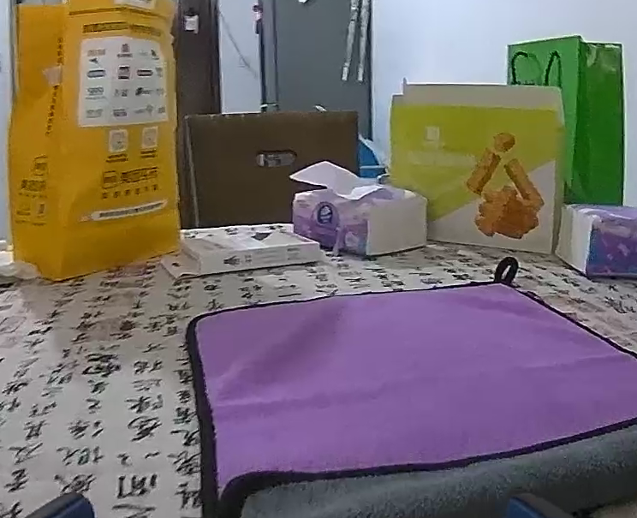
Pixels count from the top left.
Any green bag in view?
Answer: Yes
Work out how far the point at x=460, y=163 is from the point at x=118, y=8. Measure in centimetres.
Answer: 42.8cm
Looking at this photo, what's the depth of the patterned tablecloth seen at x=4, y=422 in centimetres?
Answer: 32.4cm
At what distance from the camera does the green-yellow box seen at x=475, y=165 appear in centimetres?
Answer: 74.6cm
